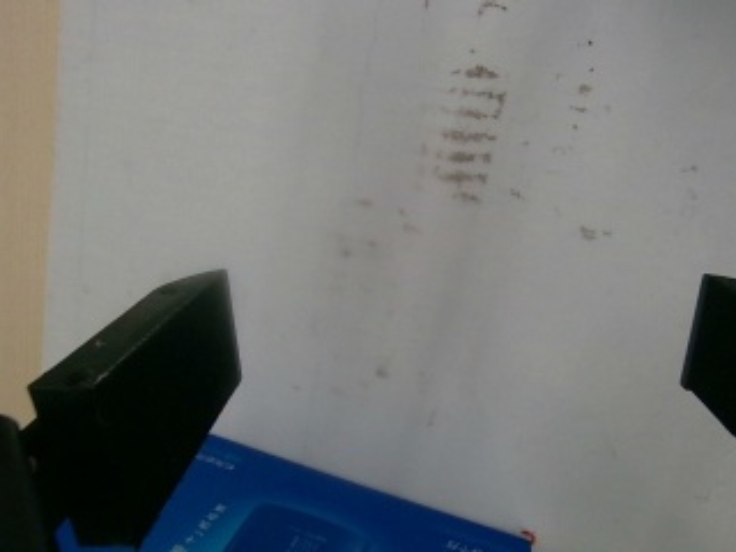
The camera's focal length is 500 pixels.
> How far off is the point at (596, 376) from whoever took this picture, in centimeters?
26.8cm
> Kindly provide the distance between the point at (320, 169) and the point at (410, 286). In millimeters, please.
86mm
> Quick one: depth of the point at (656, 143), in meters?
0.242m
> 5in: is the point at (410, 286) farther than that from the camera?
yes
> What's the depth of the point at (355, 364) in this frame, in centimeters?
30.7cm
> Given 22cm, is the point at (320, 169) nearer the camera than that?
no
